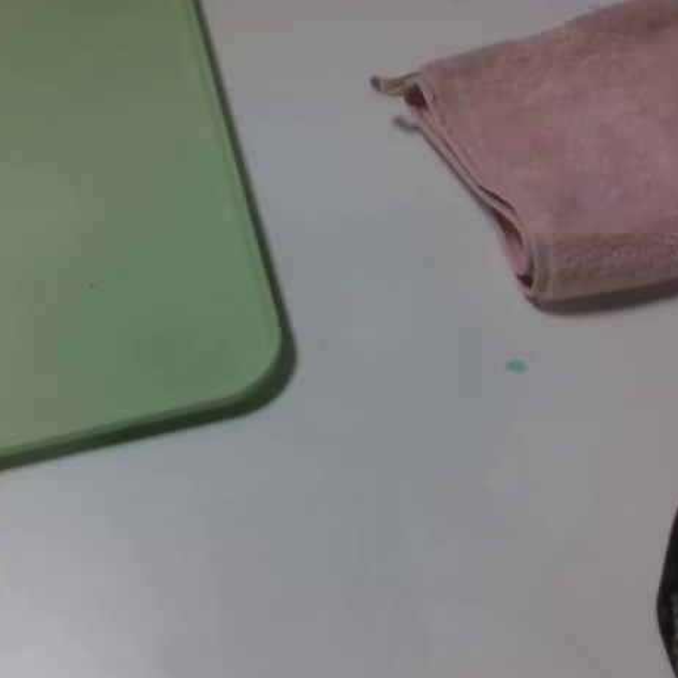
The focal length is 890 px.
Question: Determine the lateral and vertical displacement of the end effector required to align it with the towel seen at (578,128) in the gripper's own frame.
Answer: 15.9 cm to the right, 0.5 cm up

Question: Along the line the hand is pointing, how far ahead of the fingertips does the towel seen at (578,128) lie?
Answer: about 35.2 cm

